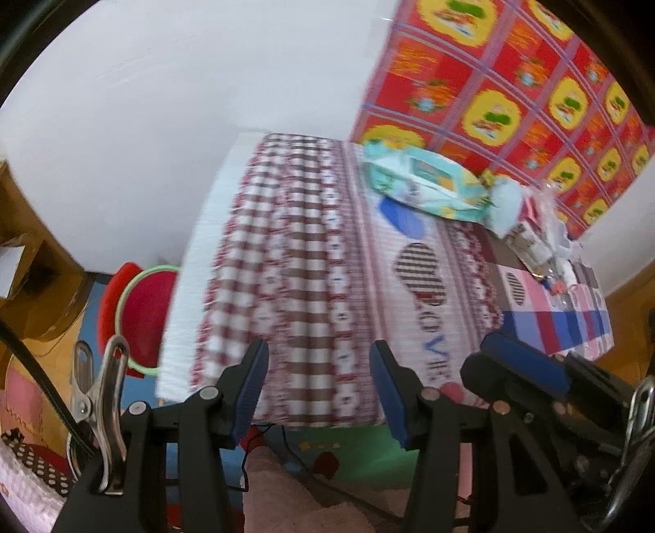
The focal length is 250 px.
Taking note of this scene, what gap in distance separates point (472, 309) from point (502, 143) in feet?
1.114

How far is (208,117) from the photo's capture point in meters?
0.329

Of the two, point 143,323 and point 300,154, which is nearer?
point 300,154

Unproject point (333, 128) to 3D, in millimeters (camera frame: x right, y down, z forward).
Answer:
(27, -249, 363)

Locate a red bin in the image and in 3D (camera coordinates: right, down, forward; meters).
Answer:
[143,316], at (-0.456, 0.095, 0.542)

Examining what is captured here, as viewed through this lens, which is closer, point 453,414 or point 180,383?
point 453,414

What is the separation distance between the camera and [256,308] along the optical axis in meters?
0.226

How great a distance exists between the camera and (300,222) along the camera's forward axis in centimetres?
28.2

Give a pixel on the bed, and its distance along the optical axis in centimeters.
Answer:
(295, 254), 26.1 centimeters

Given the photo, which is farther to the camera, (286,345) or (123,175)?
(123,175)

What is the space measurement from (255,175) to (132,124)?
11.87 inches

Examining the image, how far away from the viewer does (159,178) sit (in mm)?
435

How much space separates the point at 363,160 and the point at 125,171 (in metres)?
0.502

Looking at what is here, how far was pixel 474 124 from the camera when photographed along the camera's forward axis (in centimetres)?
31.0

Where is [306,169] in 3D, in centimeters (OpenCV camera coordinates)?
(-1.6, -15.4, 32.7)

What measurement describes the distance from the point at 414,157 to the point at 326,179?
0.163 metres

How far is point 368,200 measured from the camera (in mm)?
322

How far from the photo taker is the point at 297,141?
0.355 meters

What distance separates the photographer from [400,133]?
1.165 ft
